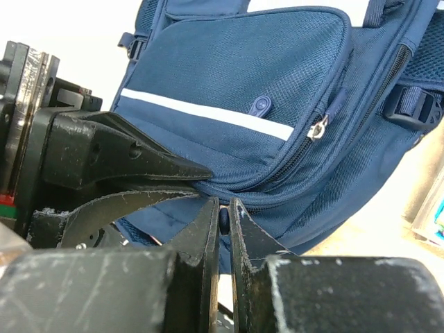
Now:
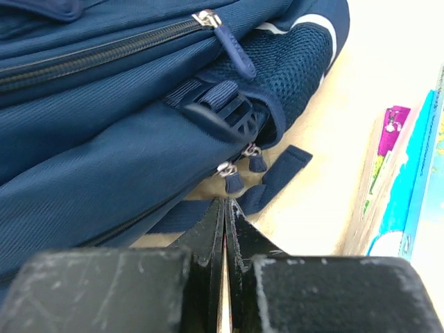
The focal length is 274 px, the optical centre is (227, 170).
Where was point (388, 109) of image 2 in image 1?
out of view
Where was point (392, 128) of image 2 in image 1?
out of view
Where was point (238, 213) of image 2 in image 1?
on the gripper
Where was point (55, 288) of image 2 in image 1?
on the gripper
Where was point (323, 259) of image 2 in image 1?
on the gripper
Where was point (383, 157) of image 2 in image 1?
out of view
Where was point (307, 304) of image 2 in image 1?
on the gripper
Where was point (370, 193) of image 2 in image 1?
out of view
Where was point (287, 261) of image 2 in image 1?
on the gripper
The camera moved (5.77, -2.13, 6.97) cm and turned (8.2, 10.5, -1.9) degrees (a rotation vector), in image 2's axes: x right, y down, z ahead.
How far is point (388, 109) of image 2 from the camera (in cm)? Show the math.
In image 1: out of view, so can't triangulate
Depth: about 22.5 cm
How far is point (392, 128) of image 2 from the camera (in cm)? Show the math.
In image 1: out of view, so can't triangulate
Depth: about 21.9 cm
